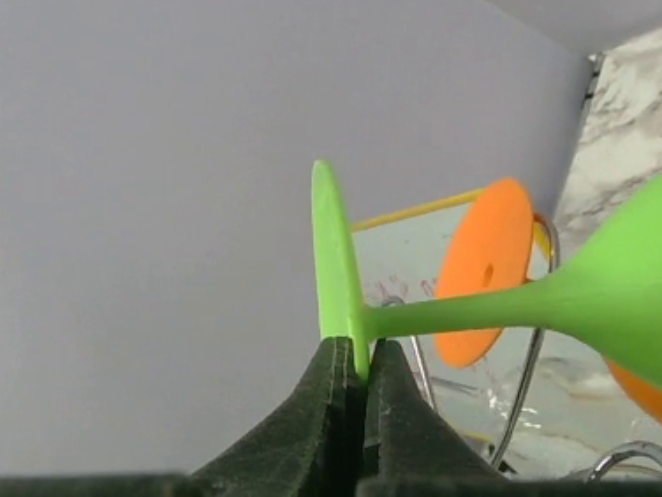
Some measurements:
Find the distance between the point at (14, 341) and the camera.
(A) 40.1 inches (B) 26.2 inches
B

The point at (522, 258) is how far from the camera?
(A) 20.3 inches (B) 9.8 inches (C) 4.7 inches
B

Which would the camera see as farther away: the point at (92, 397) or the point at (537, 69)?
(A) the point at (92, 397) (B) the point at (537, 69)
B

Which has the lower depth value, the point at (14, 453) or the point at (377, 81)?
(A) the point at (14, 453) (B) the point at (377, 81)
A

What is the distance between the point at (14, 341) and the point at (14, 453), measured point to point?
(A) 2.5 inches (B) 4.1 inches
B

dist the point at (92, 397) to the point at (377, 81)?
(A) 4.7 inches (B) 9.1 inches (C) 17.6 inches
C

